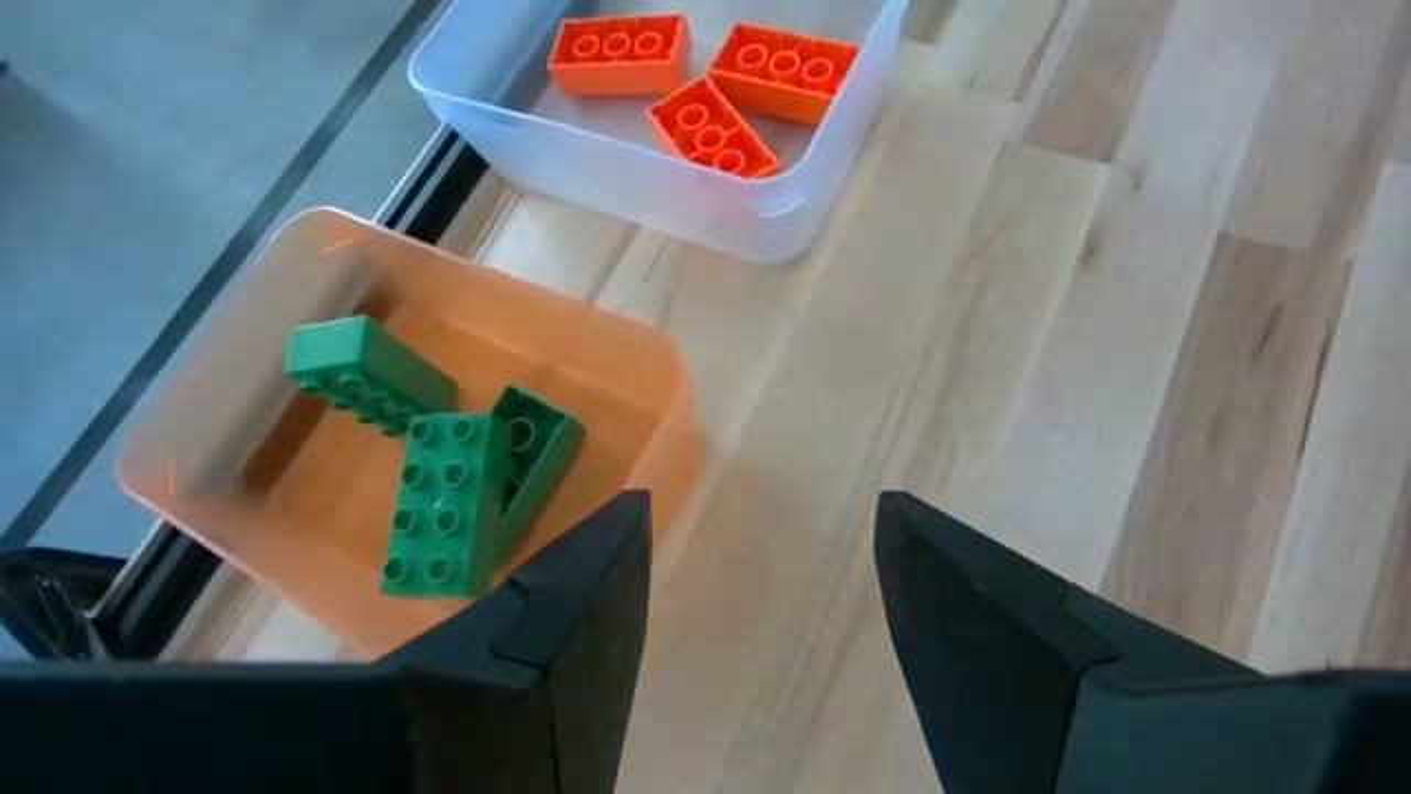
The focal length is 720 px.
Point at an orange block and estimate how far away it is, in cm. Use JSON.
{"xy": [620, 56], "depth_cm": 33.8}
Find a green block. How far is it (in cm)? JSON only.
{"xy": [349, 365], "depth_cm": 24.8}
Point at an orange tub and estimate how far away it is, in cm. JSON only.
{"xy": [261, 470], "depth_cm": 30.5}
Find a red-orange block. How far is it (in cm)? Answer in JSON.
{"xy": [708, 133], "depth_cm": 30.9}
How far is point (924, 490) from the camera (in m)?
0.25
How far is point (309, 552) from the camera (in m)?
0.29
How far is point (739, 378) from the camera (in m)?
0.28
